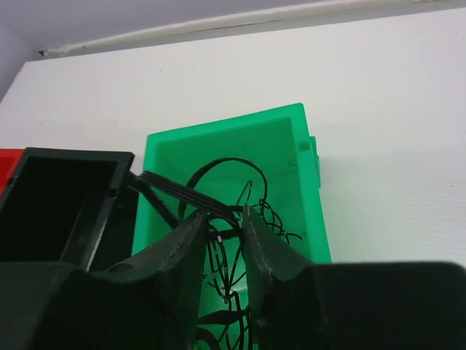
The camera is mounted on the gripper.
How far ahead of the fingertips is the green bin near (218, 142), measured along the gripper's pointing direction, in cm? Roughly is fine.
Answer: The green bin near (218, 142): 8 centimetres.
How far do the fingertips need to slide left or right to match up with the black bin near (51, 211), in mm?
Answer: That's 173 millimetres left.
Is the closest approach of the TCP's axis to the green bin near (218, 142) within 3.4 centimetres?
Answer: Yes
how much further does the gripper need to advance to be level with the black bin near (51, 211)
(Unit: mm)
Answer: About 72 millimetres, forward only.
